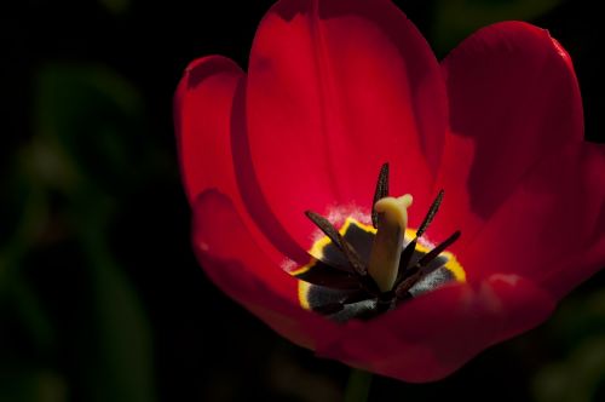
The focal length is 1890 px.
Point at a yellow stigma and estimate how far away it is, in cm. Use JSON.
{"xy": [389, 240], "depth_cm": 34.3}
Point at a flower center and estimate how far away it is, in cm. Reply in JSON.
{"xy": [375, 260], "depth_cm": 34.6}
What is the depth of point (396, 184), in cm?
37.0
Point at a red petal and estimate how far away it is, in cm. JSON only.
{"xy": [503, 119], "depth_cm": 35.7}
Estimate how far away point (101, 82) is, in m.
0.453
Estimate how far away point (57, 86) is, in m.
0.451
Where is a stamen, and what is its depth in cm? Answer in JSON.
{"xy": [420, 233], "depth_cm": 35.7}
